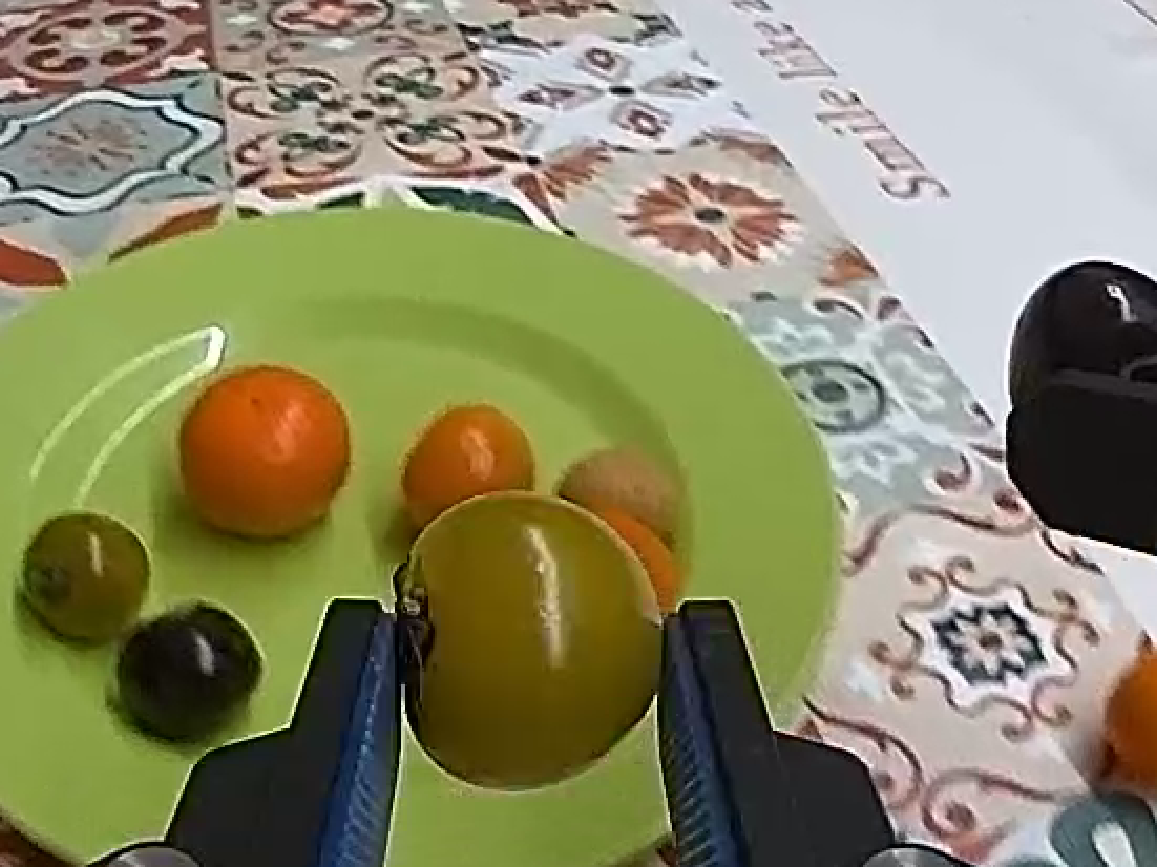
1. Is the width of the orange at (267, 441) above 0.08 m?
no
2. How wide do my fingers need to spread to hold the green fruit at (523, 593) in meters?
0.023 m
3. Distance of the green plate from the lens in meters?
0.352 m
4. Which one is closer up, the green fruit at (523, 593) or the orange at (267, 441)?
the green fruit
